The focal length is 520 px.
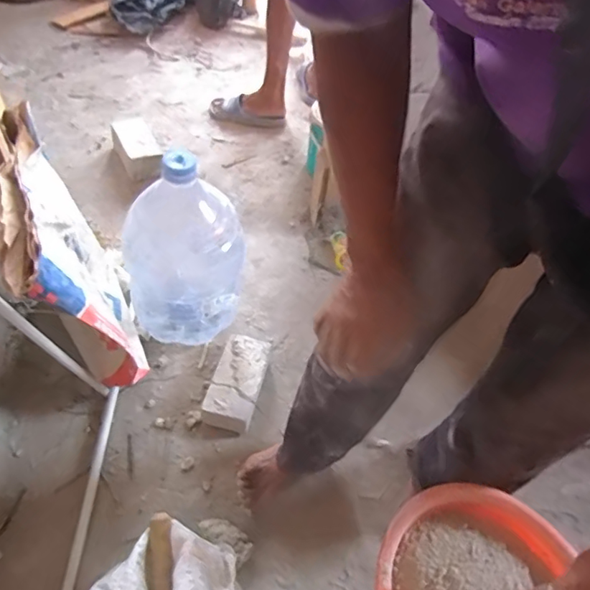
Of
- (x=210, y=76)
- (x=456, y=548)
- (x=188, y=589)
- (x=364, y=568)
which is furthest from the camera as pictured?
(x=210, y=76)

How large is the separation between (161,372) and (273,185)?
2.101 ft

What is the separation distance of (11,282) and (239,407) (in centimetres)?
48.7

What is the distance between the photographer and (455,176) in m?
0.51

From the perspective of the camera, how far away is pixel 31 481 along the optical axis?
3.060 feet

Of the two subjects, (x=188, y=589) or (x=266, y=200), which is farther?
(x=266, y=200)

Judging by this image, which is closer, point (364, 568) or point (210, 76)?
point (364, 568)

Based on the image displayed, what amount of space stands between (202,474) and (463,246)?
2.204 ft

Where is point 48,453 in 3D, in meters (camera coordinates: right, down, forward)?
(-0.466, 0.300, 0.971)

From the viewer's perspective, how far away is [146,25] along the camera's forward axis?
5.974 ft

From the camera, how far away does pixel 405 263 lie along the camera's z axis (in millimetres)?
533

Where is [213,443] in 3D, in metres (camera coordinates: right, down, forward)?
(-0.158, 0.287, 1.003)

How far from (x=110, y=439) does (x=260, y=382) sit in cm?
30.8

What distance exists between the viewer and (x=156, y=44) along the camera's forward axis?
5.881 feet

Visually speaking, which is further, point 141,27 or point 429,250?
point 141,27

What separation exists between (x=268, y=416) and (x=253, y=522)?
19.7 cm

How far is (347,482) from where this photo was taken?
1.05 metres

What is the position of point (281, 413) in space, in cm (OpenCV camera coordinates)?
(-2.8, 23.5, 103.9)

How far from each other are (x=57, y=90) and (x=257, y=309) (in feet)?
3.62

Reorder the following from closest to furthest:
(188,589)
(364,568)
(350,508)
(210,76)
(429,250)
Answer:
(429,250), (188,589), (364,568), (350,508), (210,76)

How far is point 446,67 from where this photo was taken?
50.1cm

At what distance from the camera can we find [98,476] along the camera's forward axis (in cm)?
94.7

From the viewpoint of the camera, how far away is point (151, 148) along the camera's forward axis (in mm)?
1501
